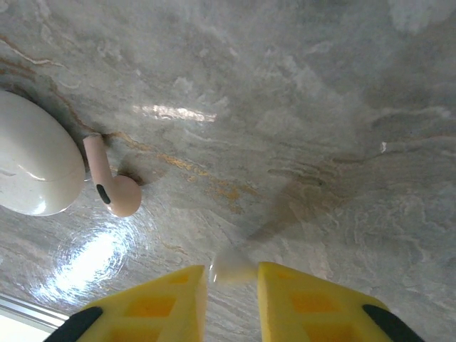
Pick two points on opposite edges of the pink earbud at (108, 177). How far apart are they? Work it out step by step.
Physical size ≈ 2.9 cm
Endpoints: (84, 146), (134, 211)
Apparent size = √((134 - 84)² + (211 - 146)²) = 82 px
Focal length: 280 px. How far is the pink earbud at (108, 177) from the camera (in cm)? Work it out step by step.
Depth = focal length × physical size / apparent size = 280 × 2.9 / 82 = 9.9 cm
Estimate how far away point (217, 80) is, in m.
0.07
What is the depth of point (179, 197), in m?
0.10
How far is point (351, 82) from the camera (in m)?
0.06
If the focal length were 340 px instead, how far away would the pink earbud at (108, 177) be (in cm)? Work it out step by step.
Depth = focal length × physical size / apparent size = 340 × 2.9 / 82 = 12.0 cm
